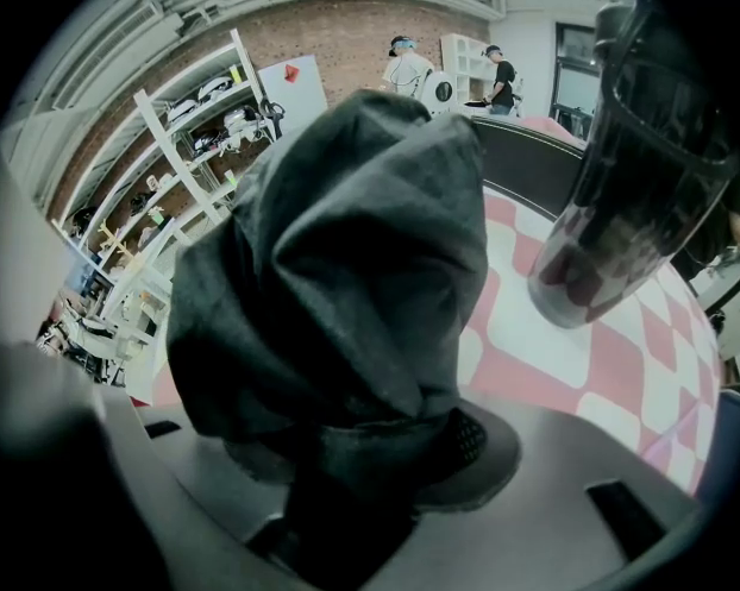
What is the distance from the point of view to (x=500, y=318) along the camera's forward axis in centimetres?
12.4

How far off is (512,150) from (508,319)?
212mm

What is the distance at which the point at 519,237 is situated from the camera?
159 millimetres

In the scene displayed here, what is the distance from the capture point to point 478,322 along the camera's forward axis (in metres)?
0.126

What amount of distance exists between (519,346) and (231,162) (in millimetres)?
2939

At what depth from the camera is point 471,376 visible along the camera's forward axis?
108 mm

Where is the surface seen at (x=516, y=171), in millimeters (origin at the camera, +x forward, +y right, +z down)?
(163, 188, -159)

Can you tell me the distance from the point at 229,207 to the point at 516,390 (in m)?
3.185

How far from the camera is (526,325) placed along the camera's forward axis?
0.377 ft

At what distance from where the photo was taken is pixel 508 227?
6.65 inches

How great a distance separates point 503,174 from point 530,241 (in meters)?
0.110

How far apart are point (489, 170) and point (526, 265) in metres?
0.160

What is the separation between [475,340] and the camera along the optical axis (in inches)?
4.73

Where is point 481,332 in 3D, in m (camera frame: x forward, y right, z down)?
(0.122, 0.084, 0.028)

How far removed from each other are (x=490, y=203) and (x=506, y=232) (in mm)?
60

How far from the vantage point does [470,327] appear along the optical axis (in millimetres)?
126

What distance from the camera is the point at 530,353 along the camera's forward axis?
0.342 feet

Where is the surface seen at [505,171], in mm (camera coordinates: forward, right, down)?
(177, 181, -166)
